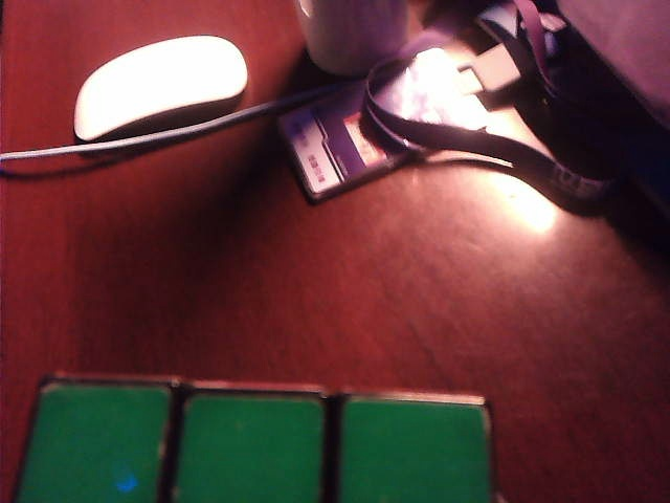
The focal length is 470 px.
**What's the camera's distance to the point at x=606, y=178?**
Around 22.7cm.

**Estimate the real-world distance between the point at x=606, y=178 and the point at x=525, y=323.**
8.2cm or so.

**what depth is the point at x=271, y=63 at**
It's about 31.0cm away.

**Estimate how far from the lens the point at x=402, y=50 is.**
About 28.3cm from the camera.

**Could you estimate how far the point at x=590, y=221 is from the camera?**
Depth: 22.4cm.

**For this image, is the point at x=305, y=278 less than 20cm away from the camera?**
no

